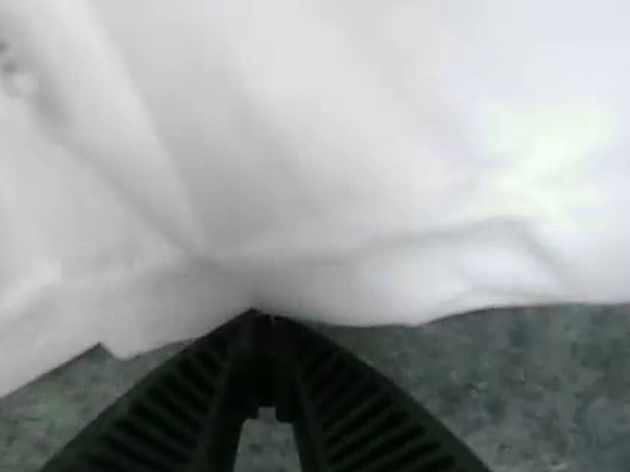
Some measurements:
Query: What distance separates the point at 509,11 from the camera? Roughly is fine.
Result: around 101mm
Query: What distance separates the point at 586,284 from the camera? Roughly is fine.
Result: around 123mm
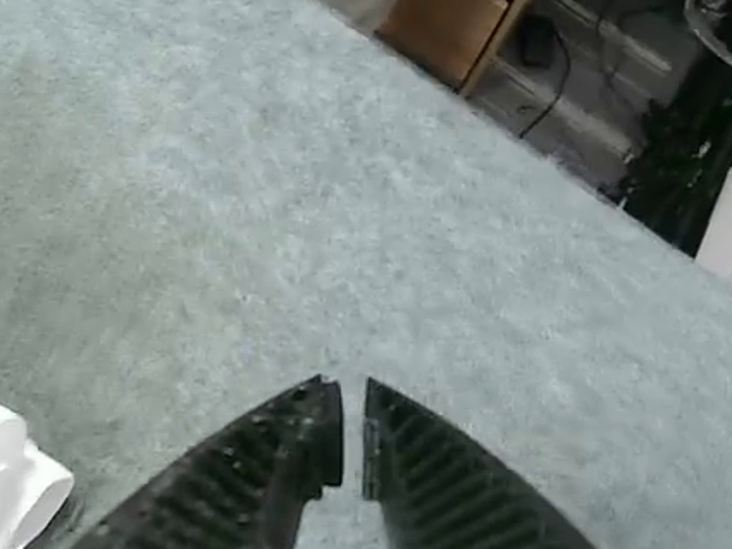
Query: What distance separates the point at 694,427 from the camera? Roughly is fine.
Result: around 365mm
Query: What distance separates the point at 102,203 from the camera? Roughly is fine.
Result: around 338mm
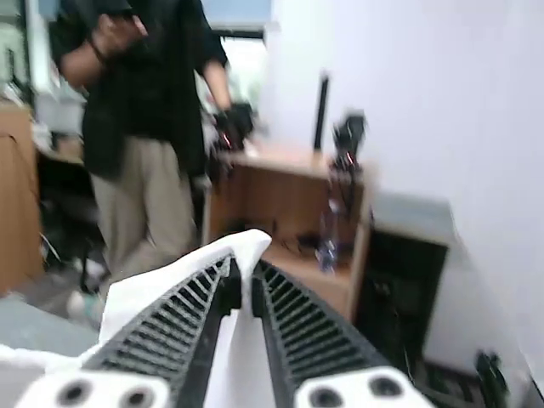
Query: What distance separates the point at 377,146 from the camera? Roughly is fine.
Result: around 1459mm
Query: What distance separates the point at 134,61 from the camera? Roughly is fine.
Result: around 1111mm
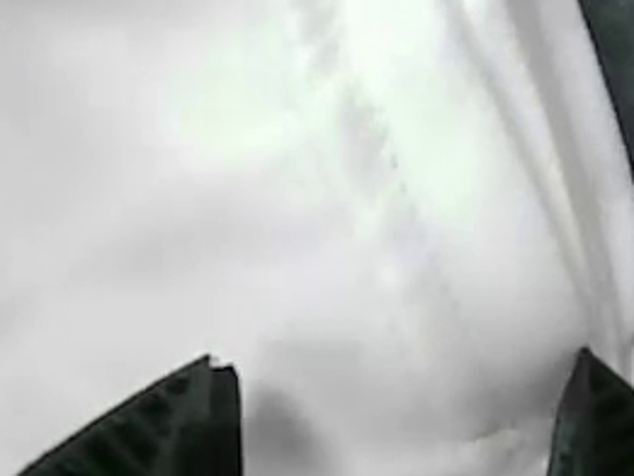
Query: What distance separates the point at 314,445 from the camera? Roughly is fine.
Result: around 133mm
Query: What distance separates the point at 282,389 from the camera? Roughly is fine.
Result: around 134mm
